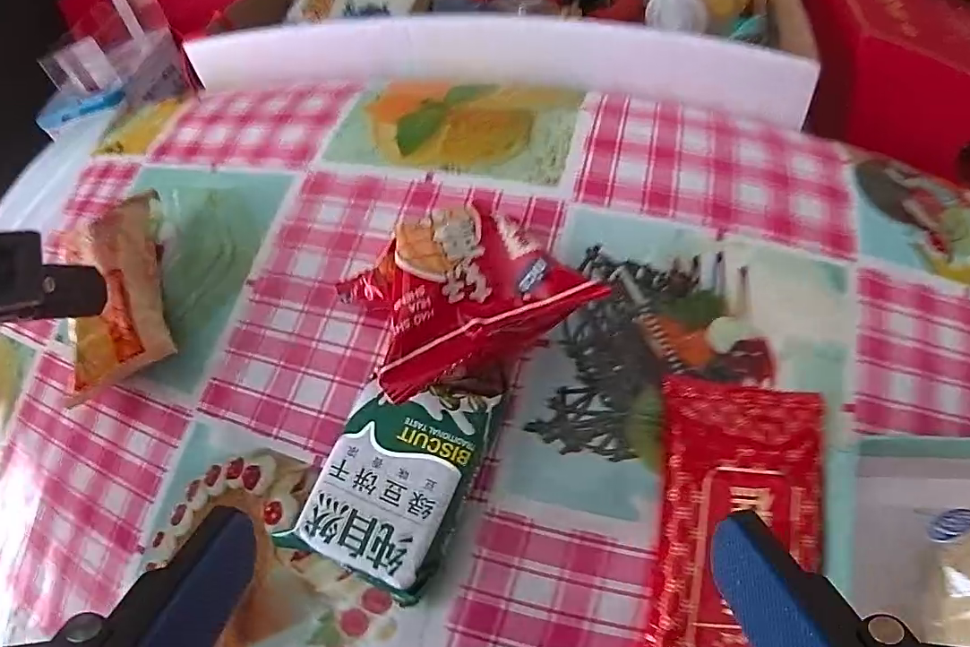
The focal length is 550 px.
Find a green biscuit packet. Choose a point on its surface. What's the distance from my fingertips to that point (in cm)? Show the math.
Where the fingertips would meet: at (483, 501), depth ≈ 12.9 cm
Green biscuit packet: at (392, 496), depth ≈ 15.3 cm
Forward = object depth - fingertip depth = 15.3 - 12.9 = 2.4 cm
Right of the fingertips ≈ -2.6 cm
Down from the fingertips ≈ 0.6 cm
Total distance = sqrt(forward^2 + right^2 + down^2) = sqrt(2.4^2 + (-2.6)^2 + 0.6^2) = 3.6 cm
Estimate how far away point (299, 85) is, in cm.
28.7
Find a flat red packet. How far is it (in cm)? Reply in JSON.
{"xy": [698, 584], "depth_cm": 14.3}
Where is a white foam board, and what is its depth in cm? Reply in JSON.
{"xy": [496, 55], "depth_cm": 26.6}
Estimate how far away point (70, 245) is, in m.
0.204
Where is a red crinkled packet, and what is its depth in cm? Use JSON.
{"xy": [469, 293], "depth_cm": 16.0}
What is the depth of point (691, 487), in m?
0.159
